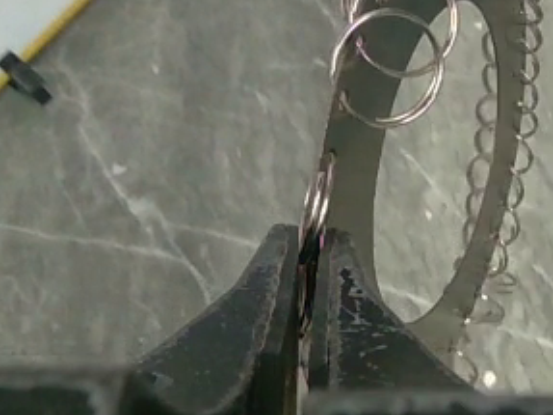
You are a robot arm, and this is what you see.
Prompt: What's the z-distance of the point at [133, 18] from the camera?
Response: around 55.0 cm

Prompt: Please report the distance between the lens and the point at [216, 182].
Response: around 47.9 cm

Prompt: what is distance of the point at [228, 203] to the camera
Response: around 47.2 cm

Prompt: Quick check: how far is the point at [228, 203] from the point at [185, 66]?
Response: around 11.1 cm

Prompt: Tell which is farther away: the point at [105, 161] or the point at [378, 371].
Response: the point at [105, 161]

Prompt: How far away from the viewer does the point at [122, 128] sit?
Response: around 51.4 cm

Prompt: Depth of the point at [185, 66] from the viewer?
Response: around 52.1 cm

